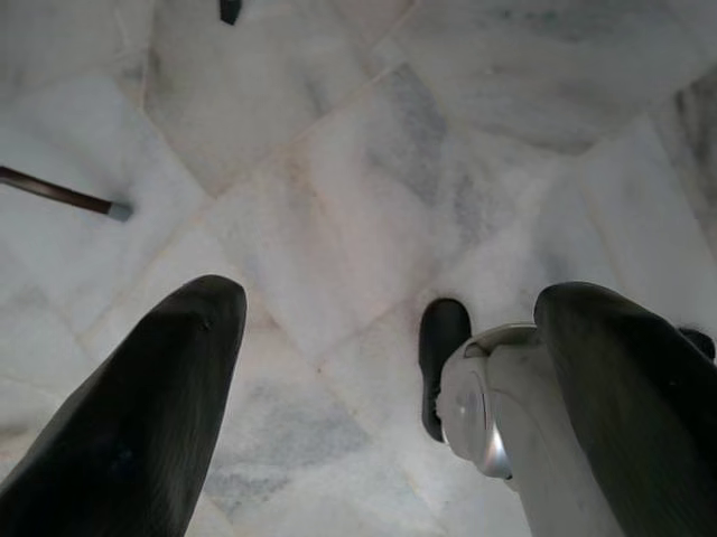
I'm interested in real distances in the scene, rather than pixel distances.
the point at (319, 50) → the point at (487, 48) length: 0.227 m
real distance the point at (436, 445) to the point at (522, 274): 0.267 m
depth at the point at (436, 445): 0.628 m
farther from camera (the point at (514, 331) vs the point at (522, 274)): the point at (522, 274)
depth to the point at (487, 48): 0.599 m
